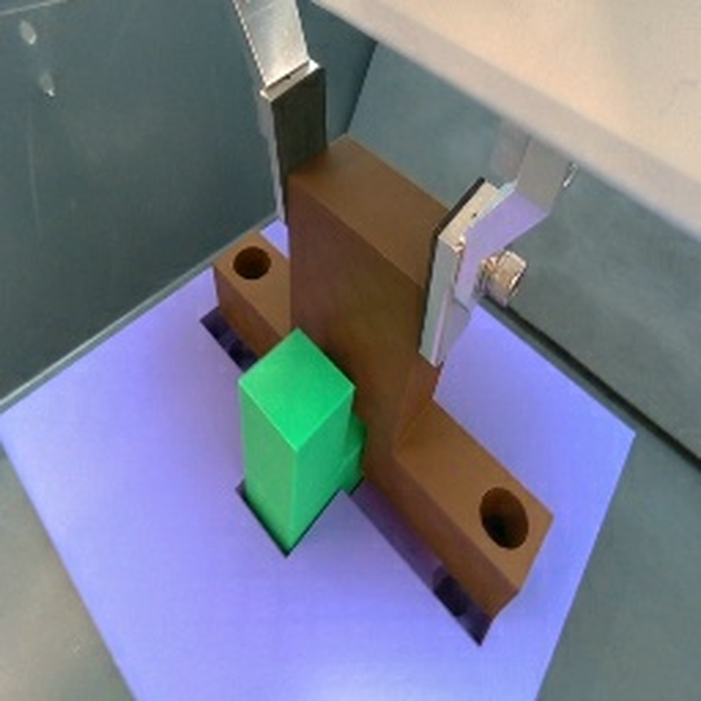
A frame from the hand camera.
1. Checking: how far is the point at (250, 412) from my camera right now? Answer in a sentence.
The point at (250, 412) has a depth from the camera of 0.155 m.
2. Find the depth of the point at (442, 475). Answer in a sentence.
From where the picture was taken, the point at (442, 475) is about 0.174 m away.
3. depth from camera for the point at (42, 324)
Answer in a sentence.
Along the camera's viewing axis, the point at (42, 324) is 0.265 m out.
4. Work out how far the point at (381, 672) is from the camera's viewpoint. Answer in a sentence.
Along the camera's viewing axis, the point at (381, 672) is 0.160 m out.
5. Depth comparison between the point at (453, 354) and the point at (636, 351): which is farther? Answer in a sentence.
Comparing the point at (636, 351) and the point at (453, 354), the more distant object is the point at (636, 351).
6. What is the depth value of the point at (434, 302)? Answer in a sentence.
The range from the camera to the point at (434, 302) is 0.119 m.
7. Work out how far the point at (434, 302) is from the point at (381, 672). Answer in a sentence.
Going straight from the point at (434, 302) to the point at (381, 672) covers 0.110 m.
